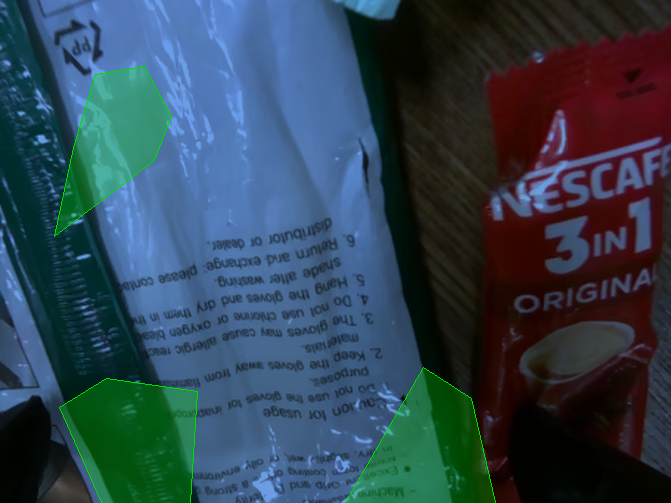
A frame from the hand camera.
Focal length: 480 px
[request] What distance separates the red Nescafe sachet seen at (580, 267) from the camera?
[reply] 0.080m
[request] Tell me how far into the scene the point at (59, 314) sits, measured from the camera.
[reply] 0.082m
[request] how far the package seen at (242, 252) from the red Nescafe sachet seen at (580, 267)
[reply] 0.054m
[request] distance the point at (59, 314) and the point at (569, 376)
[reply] 0.092m
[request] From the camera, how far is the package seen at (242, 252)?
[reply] 0.078m
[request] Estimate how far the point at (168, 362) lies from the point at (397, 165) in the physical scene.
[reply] 0.054m
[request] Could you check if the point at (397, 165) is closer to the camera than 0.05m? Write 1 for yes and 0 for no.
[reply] 0
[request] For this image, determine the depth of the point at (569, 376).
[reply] 0.089m
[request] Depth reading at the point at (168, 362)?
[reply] 0.085m
